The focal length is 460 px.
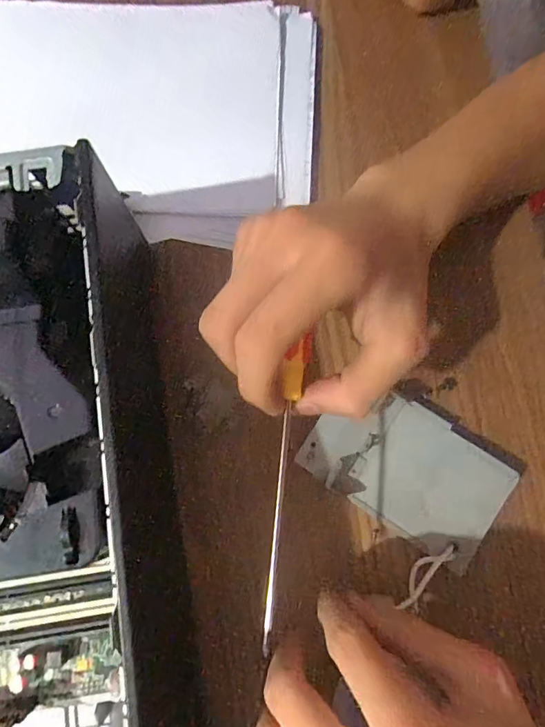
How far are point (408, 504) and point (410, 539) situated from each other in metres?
0.019

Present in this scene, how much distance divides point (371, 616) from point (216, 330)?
0.145m

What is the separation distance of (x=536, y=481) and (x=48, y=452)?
0.266 meters

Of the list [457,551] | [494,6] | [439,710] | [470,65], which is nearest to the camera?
[439,710]

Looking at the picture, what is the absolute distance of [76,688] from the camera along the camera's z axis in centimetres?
23.2

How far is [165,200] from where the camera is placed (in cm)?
29.8

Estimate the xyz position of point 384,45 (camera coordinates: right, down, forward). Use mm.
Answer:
(95, -271, 391)

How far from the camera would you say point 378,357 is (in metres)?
0.190

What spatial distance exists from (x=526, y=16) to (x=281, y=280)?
0.456m

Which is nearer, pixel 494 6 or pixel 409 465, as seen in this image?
pixel 409 465

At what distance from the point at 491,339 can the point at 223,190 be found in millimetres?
196

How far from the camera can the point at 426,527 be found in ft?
0.843

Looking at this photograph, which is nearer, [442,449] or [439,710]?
[439,710]

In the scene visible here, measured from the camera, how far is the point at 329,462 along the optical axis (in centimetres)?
26.3

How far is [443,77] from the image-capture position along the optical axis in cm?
47.2

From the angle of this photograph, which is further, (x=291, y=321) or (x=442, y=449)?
(x=442, y=449)

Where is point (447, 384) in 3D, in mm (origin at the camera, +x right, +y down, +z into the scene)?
(107, 13, 280)

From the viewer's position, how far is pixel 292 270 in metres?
0.167

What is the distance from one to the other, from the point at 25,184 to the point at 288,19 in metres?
0.270

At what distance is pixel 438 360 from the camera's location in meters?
0.284

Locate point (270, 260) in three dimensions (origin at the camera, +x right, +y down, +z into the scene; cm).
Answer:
(-0.1, -3.9, 17.4)

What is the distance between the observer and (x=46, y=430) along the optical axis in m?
0.198

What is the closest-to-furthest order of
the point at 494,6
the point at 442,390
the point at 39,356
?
the point at 39,356
the point at 442,390
the point at 494,6
